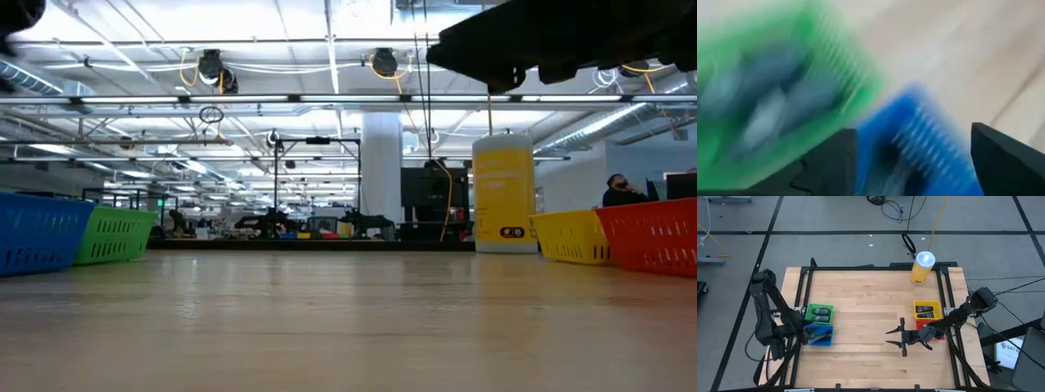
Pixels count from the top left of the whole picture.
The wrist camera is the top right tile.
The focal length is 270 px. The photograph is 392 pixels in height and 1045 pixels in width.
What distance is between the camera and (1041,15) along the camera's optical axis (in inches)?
13.42

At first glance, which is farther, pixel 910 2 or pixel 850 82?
pixel 910 2

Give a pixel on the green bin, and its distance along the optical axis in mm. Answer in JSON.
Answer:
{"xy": [742, 99], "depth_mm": 236}

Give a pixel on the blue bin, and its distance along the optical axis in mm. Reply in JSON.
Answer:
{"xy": [915, 154], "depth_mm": 222}

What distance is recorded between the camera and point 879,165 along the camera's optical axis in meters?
0.219

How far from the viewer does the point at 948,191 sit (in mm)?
212

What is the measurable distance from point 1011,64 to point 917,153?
173 millimetres

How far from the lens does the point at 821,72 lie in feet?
0.836

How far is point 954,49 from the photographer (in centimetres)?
29.9

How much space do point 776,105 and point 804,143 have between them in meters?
0.041

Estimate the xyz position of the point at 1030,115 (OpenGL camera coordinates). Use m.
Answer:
(0.174, -0.019, -0.289)

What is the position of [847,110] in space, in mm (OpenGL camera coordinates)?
(-21, -12, -252)

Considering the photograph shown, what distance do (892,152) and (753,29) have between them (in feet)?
0.571

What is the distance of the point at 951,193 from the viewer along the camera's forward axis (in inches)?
8.27

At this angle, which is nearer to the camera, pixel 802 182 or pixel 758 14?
pixel 802 182

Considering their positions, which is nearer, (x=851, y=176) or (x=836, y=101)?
(x=851, y=176)

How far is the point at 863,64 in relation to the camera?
271 mm

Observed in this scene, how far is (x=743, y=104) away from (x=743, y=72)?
0.097ft

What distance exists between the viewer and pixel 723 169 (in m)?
0.216
